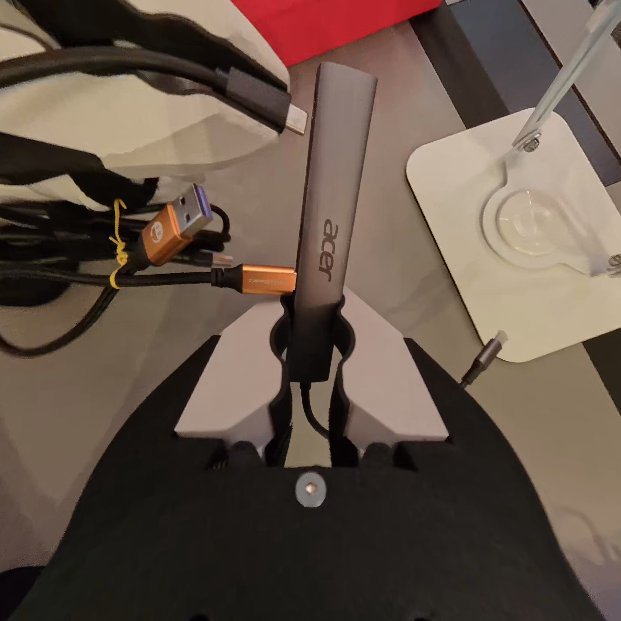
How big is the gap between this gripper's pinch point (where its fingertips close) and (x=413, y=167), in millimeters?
198

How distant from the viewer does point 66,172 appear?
83 mm

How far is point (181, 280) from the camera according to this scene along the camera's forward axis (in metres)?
0.11

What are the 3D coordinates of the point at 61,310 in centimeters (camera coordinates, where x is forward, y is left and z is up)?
(26.1, 24.9, 0.0)

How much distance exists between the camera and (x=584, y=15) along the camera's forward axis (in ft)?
0.92

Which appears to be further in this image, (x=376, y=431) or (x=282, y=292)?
(x=282, y=292)

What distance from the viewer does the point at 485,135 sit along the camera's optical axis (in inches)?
10.34

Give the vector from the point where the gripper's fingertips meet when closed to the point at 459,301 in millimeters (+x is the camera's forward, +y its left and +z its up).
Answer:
(92, -139, -6)

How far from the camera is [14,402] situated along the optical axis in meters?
0.25

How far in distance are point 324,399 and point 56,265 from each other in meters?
0.28

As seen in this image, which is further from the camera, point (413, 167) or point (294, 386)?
point (413, 167)

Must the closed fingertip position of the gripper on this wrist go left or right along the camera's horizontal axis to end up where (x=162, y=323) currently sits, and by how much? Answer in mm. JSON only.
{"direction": "left", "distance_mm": 144}

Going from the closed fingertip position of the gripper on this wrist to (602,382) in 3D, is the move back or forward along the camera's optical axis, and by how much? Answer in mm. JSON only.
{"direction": "forward", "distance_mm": 76}

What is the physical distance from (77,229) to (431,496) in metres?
0.17

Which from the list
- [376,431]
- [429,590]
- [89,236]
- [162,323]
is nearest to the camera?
[429,590]

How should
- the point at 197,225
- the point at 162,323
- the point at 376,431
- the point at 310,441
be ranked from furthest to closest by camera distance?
the point at 162,323
the point at 310,441
the point at 197,225
the point at 376,431

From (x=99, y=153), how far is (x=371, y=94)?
0.300 feet

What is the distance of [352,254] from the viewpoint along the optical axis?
0.840ft

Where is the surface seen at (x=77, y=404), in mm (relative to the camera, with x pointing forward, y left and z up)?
(247, 221, -89)

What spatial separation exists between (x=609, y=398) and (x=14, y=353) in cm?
55.0

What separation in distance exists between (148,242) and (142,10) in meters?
0.07

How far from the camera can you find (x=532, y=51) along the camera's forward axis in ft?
0.91

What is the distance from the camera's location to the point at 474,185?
0.26m

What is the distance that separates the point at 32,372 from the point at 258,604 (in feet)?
1.11

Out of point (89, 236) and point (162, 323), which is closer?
point (89, 236)

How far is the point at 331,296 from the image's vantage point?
0.362 feet

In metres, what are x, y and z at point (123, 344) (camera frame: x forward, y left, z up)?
(0.253, 0.182, -0.033)
